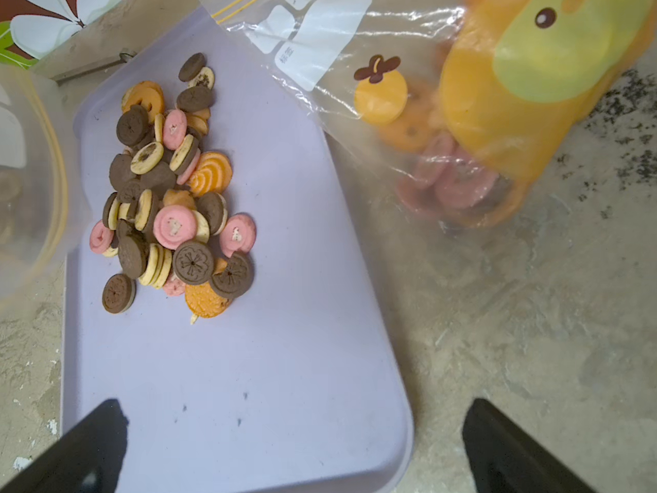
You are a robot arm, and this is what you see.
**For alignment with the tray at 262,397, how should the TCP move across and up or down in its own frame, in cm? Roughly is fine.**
left 2; down 10

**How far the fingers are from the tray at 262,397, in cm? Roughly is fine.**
13

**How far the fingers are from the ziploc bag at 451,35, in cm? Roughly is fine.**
17

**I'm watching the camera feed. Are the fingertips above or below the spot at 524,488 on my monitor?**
above

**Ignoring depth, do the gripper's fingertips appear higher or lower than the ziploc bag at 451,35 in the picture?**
lower

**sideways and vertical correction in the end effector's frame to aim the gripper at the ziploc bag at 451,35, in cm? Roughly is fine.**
right 7; up 9

